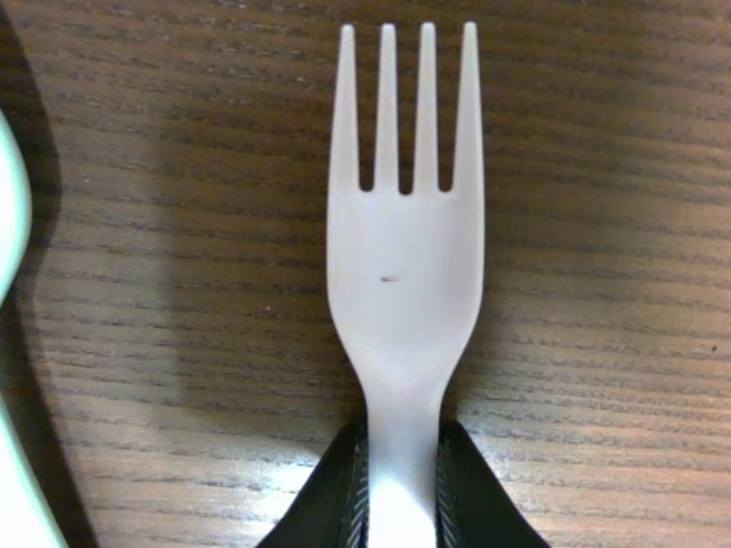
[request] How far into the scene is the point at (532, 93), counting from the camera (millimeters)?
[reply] 77 millimeters.
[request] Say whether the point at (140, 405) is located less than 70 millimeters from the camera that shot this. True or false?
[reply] False.
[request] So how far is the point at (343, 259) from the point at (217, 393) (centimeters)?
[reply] 3.6 centimeters.
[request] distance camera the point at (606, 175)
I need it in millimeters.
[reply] 82 millimeters.
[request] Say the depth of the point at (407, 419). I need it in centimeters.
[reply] 8.8 centimeters.
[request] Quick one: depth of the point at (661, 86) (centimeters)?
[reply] 7.7 centimeters.
